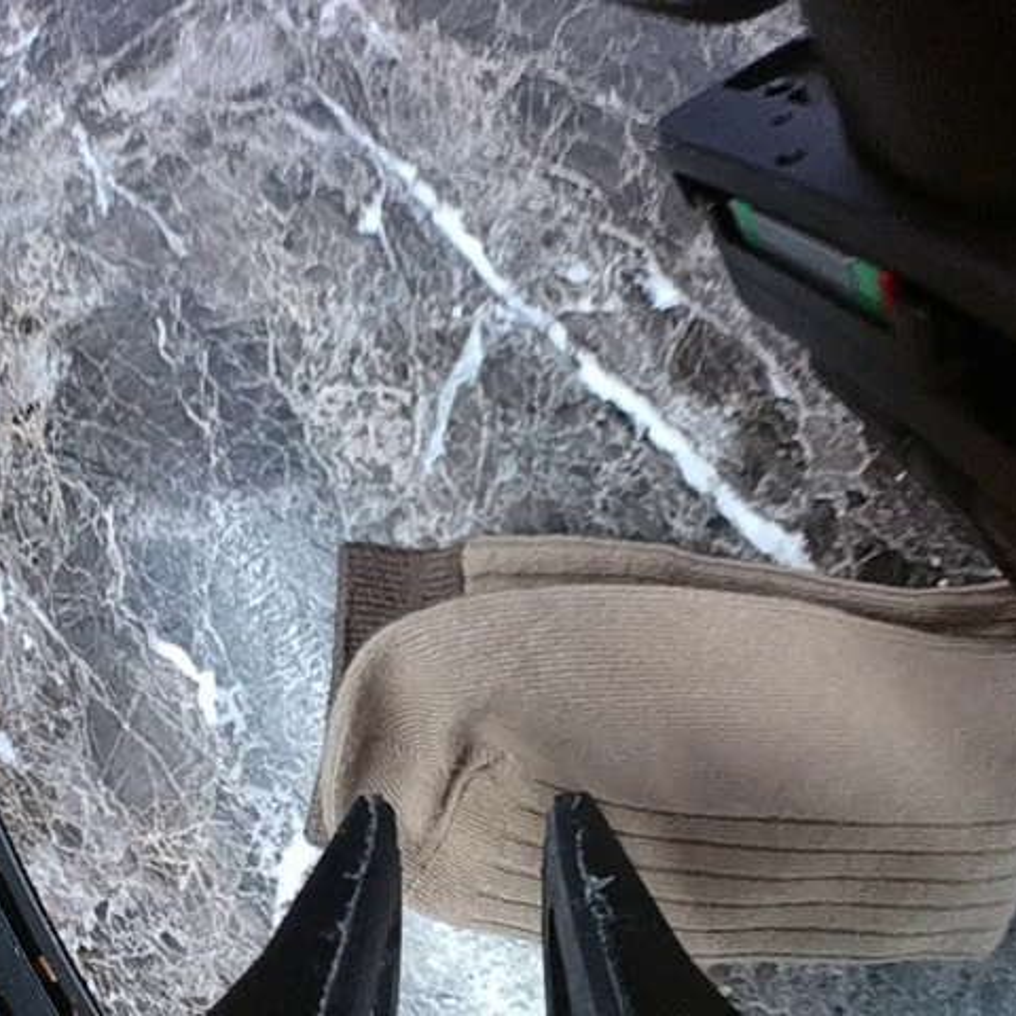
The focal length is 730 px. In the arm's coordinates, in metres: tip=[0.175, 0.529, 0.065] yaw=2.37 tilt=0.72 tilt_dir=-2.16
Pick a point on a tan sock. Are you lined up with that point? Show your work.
Tan sock: at (828, 763)
Going straight down, the gripper lands at: (502, 827)
Error right in the picture ≈ 0.062 m
Error up in the picture ≈ 0.010 m
Picture right, in the arm's axes = (cos(yaw), sin(yaw)) = (cos(2.37), sin(2.37)) = (-0.717, 0.697)
Picture up, in the arm's axes = (-sin(yaw), cos(yaw)) = (-0.697, -0.717)
Move = error right * picture right + error up * picture up = 0.062 * (-0.717, 0.697) + 0.010 * (-0.697, -0.717) = (-0.051, 0.036) m
Goal = tip + move = (0.175, 0.529) + (-0.051, 0.036) = (0.124, 0.565) m
Distance to move = sqrt((-0.051)^2 + 0.036^2) = 0.062 m
Lined up (within 0.02 m)? 0.062 >= 0.02, so no
